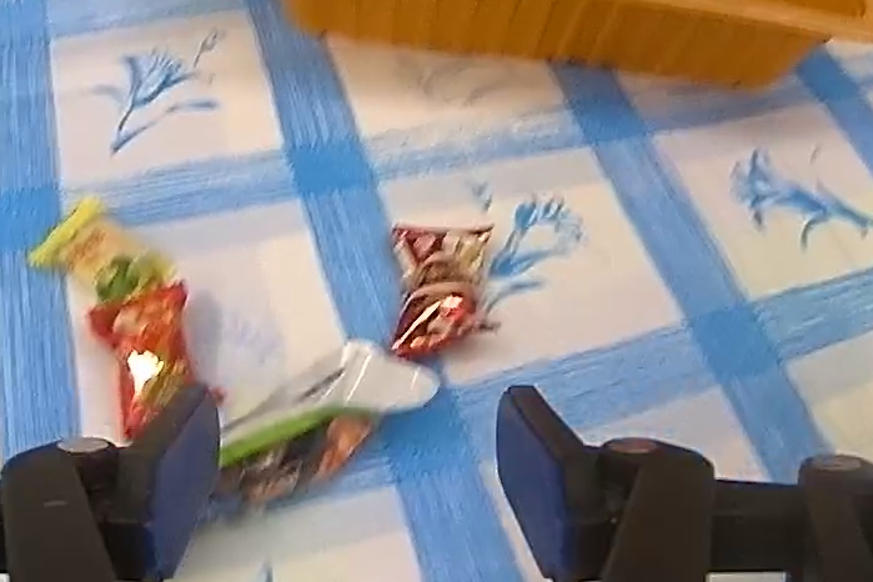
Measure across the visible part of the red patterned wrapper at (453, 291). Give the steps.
Actual span ≈ 2.6 cm
Edges: (404, 291), (484, 292)
Apparent span = sqrt((484 - 404)^2 + (292 - 291)^2) = 80 px
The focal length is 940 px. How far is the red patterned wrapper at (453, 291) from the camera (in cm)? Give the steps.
Distance from the camera = focal length * actual span / apparent span = 940 * 2.6 / 80 = 30.6 cm
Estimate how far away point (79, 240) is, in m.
0.306
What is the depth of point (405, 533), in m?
0.259
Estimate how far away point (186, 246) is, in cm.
32.1
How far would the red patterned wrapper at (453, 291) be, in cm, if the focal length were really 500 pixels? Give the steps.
Distance from the camera = focal length * actual span / apparent span = 500 * 2.6 / 80 = 16.2 cm
